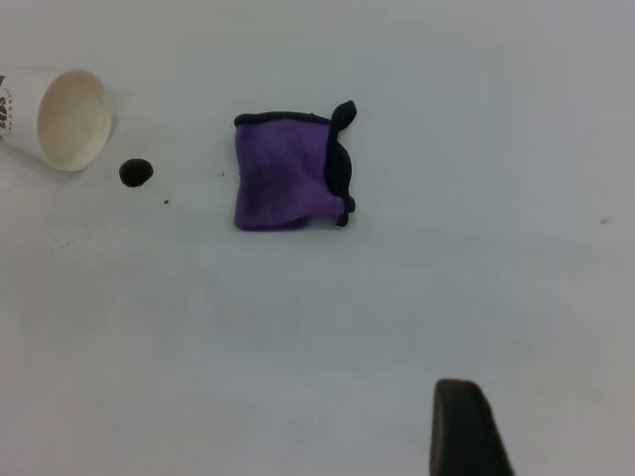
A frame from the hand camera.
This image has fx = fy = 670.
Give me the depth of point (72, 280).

About 54.6cm.

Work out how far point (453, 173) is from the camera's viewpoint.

About 58.1cm.

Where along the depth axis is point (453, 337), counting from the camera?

About 50.2cm.

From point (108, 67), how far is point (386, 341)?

About 39.5cm.

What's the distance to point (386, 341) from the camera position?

About 50.4cm.

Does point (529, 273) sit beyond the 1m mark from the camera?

No.

